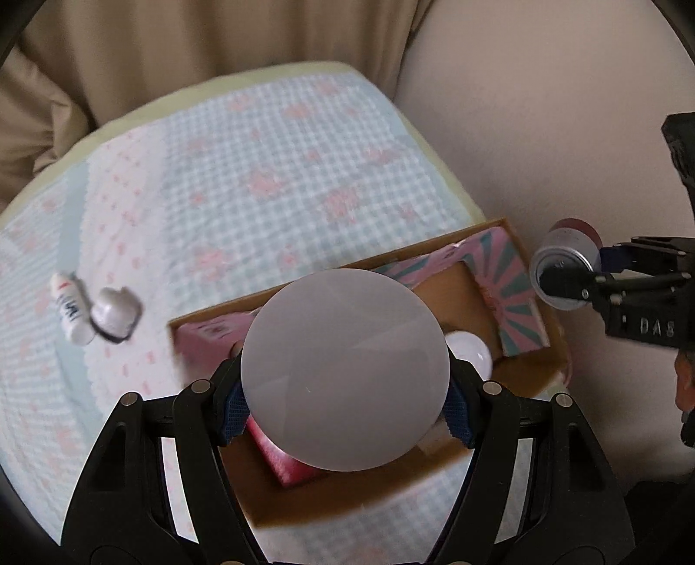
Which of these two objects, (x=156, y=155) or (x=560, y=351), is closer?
(x=560, y=351)

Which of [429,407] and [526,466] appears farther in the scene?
[526,466]

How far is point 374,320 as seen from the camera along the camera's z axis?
0.091 m

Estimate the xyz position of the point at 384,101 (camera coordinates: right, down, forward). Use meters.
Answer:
(0.074, -0.333, 0.446)

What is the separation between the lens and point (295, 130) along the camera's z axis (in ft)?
1.242

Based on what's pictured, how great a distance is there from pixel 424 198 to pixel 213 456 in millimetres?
360

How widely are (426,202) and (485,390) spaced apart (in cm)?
30.7

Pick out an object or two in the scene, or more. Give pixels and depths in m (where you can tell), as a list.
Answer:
- small white bottle (70, 311)
- white lid (345, 370): 0.085 m
- checked bedspread (261, 174): 0.336 m
- small white jar (115, 313)

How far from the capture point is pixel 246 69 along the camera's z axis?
0.457m

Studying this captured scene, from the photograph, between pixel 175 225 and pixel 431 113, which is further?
pixel 431 113

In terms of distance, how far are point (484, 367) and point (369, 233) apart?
200 millimetres

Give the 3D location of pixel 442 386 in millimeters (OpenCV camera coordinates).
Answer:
(33, 40, 82)

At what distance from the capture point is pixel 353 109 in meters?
0.419

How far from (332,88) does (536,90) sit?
38.8 cm

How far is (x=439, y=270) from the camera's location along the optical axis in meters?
0.305

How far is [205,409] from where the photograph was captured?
0.067m

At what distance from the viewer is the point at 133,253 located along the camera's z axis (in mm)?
269

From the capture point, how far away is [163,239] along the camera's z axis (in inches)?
11.12
